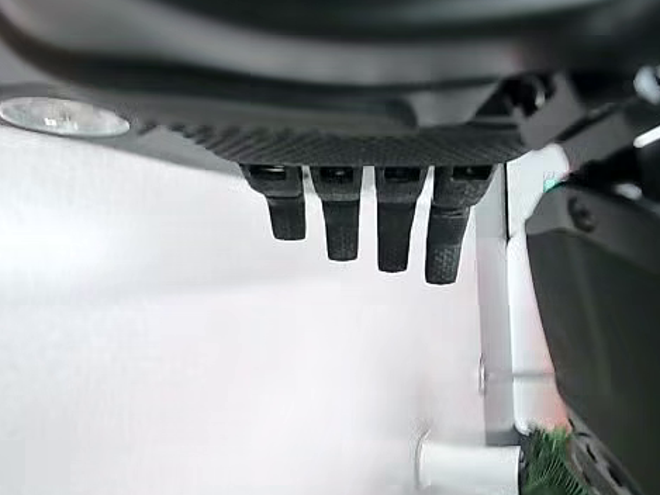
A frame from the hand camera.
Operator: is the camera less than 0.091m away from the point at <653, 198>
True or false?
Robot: true
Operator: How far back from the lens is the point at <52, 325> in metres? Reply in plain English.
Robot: I'd estimate 0.603m.
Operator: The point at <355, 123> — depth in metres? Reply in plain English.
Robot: About 0.065m from the camera.
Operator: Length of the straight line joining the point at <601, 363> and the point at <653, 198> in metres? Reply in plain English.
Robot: I get 0.030m.
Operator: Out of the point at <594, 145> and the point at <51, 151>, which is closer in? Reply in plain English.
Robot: The point at <594, 145> is in front.
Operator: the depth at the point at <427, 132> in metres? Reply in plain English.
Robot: That's 0.076m.
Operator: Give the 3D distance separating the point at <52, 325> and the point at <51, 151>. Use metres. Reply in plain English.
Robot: About 0.237m, straight-line.
